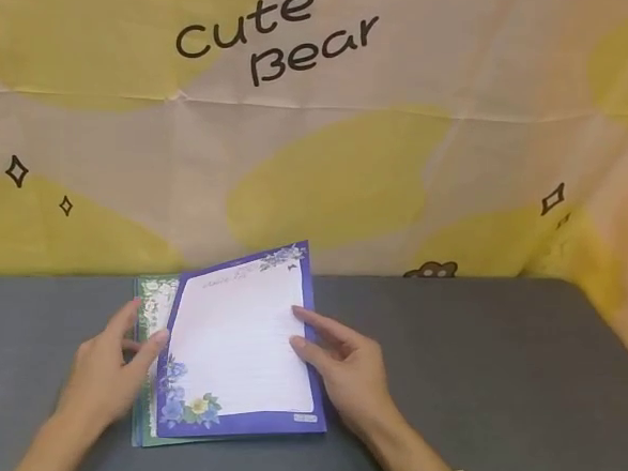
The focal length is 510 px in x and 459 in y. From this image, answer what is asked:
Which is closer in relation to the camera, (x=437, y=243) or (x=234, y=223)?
(x=234, y=223)

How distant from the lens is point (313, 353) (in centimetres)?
51.2

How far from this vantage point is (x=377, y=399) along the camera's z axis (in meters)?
0.489

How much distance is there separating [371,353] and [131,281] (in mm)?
334

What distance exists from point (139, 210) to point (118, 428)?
276 millimetres

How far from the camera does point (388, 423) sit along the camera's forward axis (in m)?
0.476

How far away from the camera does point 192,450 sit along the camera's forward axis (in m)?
0.470

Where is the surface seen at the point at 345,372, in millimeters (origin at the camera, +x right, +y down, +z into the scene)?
(29, 146, 496)

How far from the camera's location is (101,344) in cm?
45.3

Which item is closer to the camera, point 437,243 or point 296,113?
point 296,113

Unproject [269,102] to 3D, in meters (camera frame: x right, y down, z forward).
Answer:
(-0.047, -0.149, 0.526)

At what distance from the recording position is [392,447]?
1.516 ft

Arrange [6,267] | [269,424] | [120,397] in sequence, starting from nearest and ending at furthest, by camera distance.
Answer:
[120,397] < [269,424] < [6,267]

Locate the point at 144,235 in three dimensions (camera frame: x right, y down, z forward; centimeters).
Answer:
(-21.0, 0.0, 60.6)

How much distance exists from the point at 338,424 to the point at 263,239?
10.05 inches

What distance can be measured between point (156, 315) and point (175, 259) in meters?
0.092

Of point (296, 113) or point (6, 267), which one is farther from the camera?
point (6, 267)

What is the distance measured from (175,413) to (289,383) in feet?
0.389

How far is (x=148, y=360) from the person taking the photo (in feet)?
1.538

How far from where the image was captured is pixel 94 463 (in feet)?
1.426

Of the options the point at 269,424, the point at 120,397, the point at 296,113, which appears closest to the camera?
the point at 120,397

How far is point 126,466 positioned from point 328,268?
371 millimetres

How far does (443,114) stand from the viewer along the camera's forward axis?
564mm
